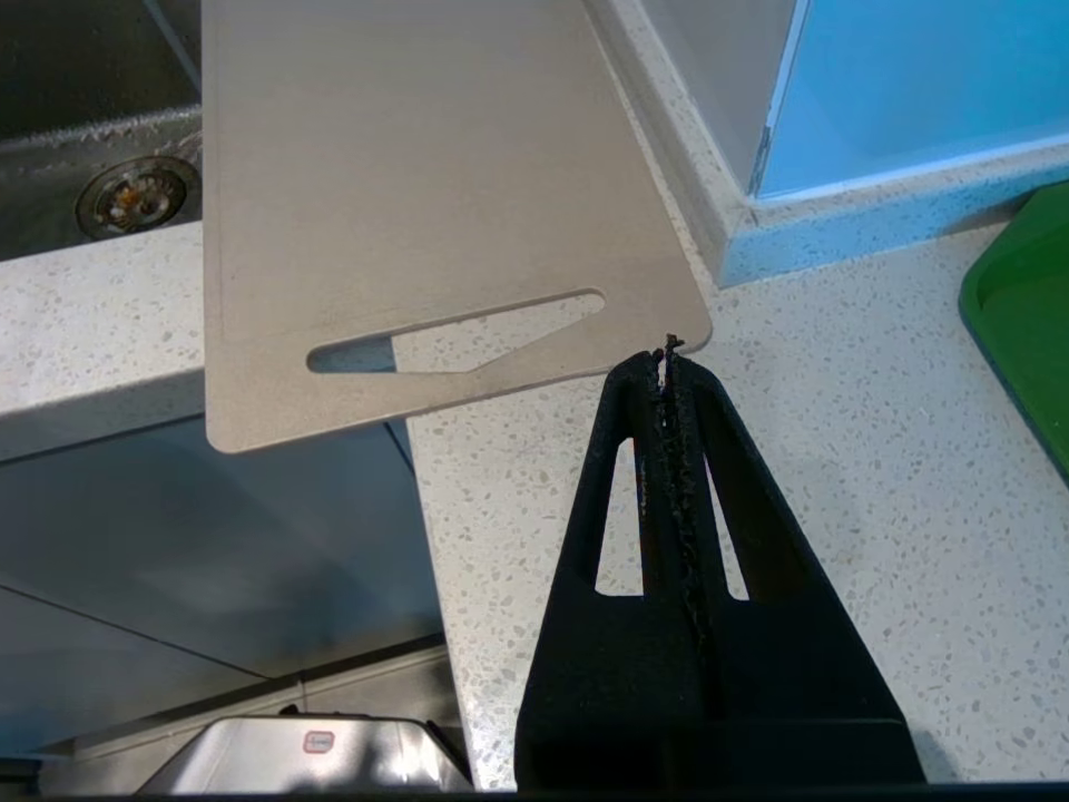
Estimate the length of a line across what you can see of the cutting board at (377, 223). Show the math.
Real size ≈ 25.4 cm
Endpoints: (204, 225), (668, 221)
Apparent size = √((668 − 204)² + (225 − 221)²) = 464 px
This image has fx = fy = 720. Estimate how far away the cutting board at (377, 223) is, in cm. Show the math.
Depth = focal length × real size ÷ apparent size = 720 × 25.4 ÷ 464 = 39.4 cm
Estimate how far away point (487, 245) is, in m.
0.385
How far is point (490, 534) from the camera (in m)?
0.313
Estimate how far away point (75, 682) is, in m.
0.756
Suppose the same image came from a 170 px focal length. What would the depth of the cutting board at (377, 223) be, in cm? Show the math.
Depth = focal length × real size ÷ apparent size = 170 × 25.4 ÷ 464 = 9.3 cm
